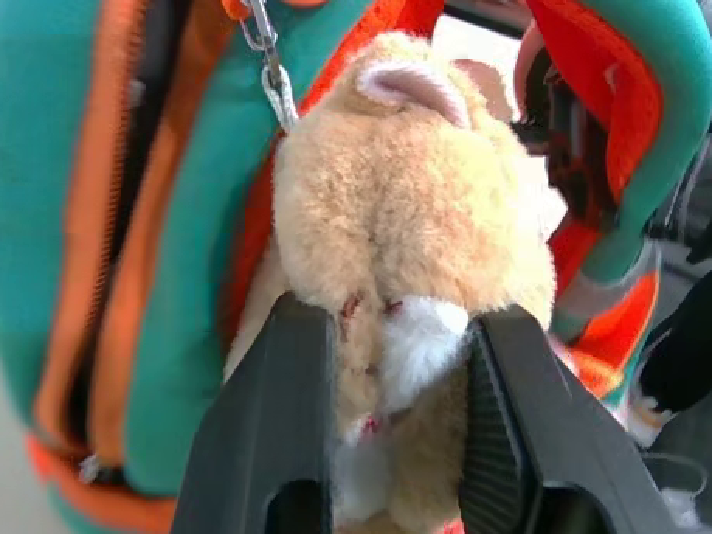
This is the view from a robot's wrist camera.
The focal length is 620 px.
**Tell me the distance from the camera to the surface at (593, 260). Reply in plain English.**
From where the picture was taken, the surface at (593, 260) is about 0.215 m away.

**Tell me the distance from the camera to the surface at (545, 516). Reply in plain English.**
From where the picture was taken, the surface at (545, 516) is about 0.063 m away.

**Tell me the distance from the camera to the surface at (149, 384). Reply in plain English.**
From where the picture was taken, the surface at (149, 384) is about 0.116 m away.

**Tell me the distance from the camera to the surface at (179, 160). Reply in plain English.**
From where the picture was taken, the surface at (179, 160) is about 0.104 m away.

